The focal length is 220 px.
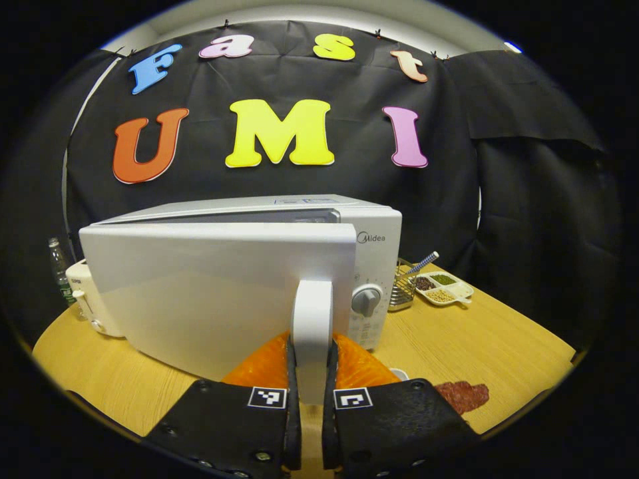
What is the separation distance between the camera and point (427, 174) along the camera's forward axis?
2.286 feet

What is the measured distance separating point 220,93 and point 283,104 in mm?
227

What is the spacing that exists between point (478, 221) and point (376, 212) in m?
0.803

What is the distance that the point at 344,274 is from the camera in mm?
118

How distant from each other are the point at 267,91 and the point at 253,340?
768 millimetres

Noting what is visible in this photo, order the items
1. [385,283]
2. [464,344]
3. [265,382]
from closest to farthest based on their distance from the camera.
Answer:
[265,382] → [385,283] → [464,344]

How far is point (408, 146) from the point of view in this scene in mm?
660

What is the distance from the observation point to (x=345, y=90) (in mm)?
590

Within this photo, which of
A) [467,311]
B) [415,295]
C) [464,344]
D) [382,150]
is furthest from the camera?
[382,150]

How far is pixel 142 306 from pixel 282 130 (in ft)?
2.111

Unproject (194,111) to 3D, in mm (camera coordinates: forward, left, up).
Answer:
(476, 397, 471)

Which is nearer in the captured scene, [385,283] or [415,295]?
[385,283]

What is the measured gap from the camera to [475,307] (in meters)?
0.363

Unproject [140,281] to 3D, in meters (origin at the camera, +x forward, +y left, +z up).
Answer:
(0.116, 0.135, -0.036)

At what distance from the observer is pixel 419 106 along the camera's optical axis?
0.638 meters

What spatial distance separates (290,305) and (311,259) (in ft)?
0.116

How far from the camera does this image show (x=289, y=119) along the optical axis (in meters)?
0.577

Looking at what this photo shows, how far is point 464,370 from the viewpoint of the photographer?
0.201 m

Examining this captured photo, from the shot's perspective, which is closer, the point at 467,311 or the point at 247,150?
the point at 467,311

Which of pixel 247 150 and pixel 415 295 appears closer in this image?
pixel 415 295

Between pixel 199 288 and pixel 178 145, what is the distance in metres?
0.633

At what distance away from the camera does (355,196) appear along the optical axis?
0.668 m

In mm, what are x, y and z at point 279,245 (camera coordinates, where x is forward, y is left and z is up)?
(110, 21, -4)
